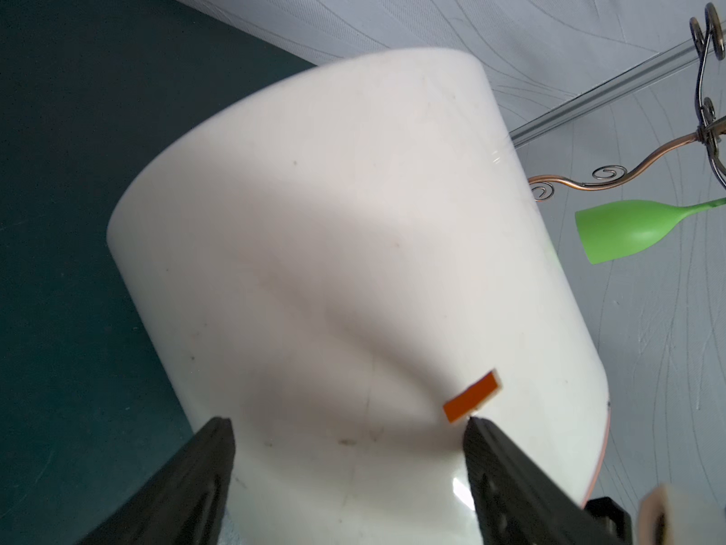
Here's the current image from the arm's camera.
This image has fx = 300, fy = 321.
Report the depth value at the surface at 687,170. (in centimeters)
The camera is 54.6 cm from the surface at 687,170.

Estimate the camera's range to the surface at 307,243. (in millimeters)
Roughly 87 mm.

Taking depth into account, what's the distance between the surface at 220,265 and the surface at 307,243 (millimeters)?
I'd say 27 mm.

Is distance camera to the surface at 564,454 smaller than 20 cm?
yes

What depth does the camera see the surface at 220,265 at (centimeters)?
Close to 9.0 cm.

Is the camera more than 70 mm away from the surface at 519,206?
yes

